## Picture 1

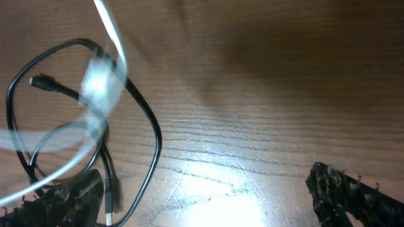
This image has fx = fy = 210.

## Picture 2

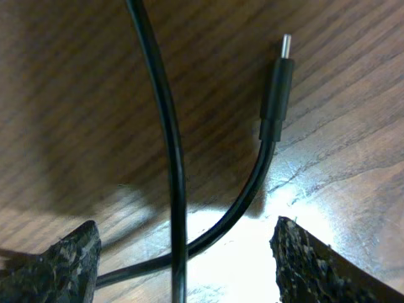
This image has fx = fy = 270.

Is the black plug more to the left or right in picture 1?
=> left
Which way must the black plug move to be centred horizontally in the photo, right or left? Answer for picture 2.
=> left
